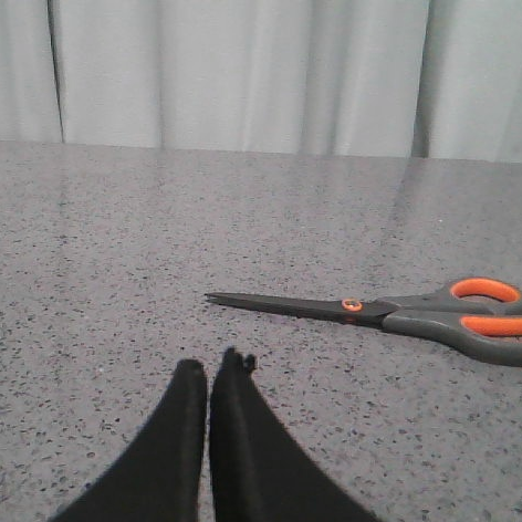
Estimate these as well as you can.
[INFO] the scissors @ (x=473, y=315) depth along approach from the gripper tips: 16.8 cm
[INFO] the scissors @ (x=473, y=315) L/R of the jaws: Right
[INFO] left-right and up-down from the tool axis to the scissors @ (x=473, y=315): 14.6 cm to the right and 7.0 cm down
